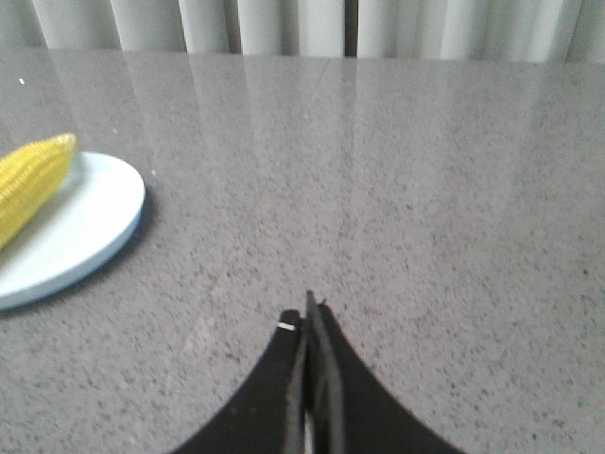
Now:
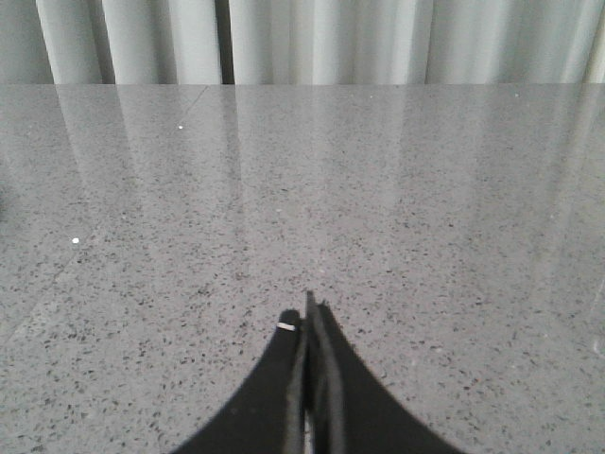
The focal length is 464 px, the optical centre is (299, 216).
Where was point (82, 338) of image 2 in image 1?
[237, 359]
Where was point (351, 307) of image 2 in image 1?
[474, 363]
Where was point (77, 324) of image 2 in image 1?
[232, 344]
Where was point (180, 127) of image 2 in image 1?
[305, 116]
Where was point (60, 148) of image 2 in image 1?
[200, 137]
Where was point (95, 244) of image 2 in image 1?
[240, 256]
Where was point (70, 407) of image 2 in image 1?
hidden
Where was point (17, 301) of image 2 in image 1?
[183, 312]
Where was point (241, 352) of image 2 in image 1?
hidden
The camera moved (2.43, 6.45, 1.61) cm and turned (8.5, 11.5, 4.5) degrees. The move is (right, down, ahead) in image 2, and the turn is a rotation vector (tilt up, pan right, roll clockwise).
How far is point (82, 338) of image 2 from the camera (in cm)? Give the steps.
Match in image 1: (237, 359)
Lens distortion: small
Corrected for the turn = (237, 359) rotated by (-8.5, -11.5, -4.5) degrees = (147, 457)
Disparity in y = 457 − 338 = 119 px
Pixels from centre = 457 − 216 = 241 px
Depth = (focal length × move down − pixels from centre × move ahead) ÷ disparity = (464 × 6.45 − 241 × 1.61) ÷ 119 = (2992.8 − 388.01) ÷ 119 = 2604.79 ÷ 119 = 21.9 cm
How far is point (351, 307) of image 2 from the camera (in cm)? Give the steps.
Match in image 1: (474, 363)
Lens distortion: small
Corrected for the turn = (474, 363) rotated by (-8.5, -11.5, -4.5) degrees = (394, 421)
Disparity in y = 421 − 307 = 114 px
Pixels from centre = 421 − 216 = 205 px
Depth = (focal length × move down − pixels from centre × move ahead) ÷ disparity = (464 × 6.45 − 205 × 1.61) ÷ 114 = (2992.8 − 330.05) ÷ 114 = 2662.75 ÷ 114 = 23.4 cm
